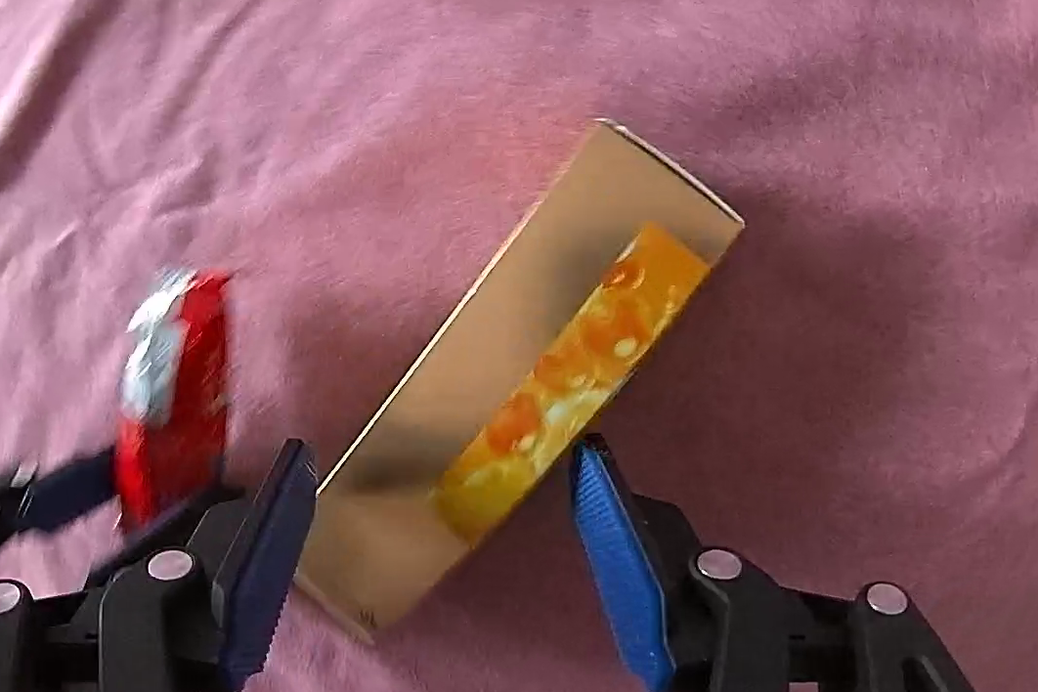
Pushing it toward the image centre, which direction does the packet at (177, 406) go: right or left?
=> right
Would the packet at (177, 406) appear on the left or right if this photo were shown unmirrored?
=> left
